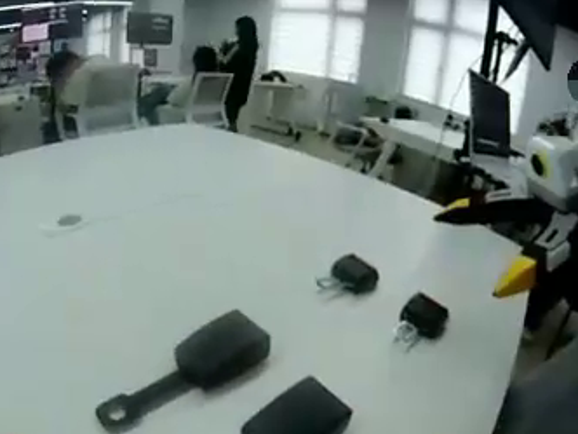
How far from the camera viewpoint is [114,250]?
44.6cm

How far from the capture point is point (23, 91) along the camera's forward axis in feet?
8.125

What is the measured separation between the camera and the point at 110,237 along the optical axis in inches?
18.64

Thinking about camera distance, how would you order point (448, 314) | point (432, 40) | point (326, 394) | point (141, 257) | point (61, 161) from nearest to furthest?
point (326, 394) < point (448, 314) < point (141, 257) < point (61, 161) < point (432, 40)

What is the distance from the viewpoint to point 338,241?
0.563m

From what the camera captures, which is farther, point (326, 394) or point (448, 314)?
point (448, 314)

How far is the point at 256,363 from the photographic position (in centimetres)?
30.4

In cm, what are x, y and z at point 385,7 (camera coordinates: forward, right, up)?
(407.3, 133.0, 267.1)

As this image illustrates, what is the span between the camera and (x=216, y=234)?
1.727ft

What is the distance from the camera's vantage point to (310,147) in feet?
11.921

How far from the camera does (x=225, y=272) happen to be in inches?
17.21

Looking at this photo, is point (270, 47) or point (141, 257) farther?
point (270, 47)

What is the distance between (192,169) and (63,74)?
80.06 inches

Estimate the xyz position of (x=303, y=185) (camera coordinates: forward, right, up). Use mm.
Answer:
(784, 32, 67)

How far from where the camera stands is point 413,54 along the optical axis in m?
4.038

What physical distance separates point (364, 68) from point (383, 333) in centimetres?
462.5

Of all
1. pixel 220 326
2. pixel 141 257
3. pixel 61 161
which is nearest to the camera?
pixel 220 326

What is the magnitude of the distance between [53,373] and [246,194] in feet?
1.605

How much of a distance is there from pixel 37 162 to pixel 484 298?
3.237 feet

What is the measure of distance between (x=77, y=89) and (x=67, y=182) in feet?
6.229

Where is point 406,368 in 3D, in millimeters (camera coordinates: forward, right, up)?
(332, 122, -144)

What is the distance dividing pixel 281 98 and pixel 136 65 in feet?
7.933

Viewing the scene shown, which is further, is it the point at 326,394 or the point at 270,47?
the point at 270,47
